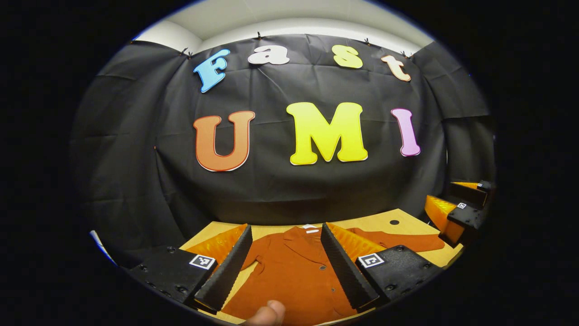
the surface at (x=268, y=197) distance from viewpoint: 60.0 centimetres
direct distance the surface at (x=295, y=222)–the surface at (x=351, y=135): 52.5 centimetres
3D distance between the surface at (x=268, y=197) and the surface at (x=298, y=153): 24.3 centimetres
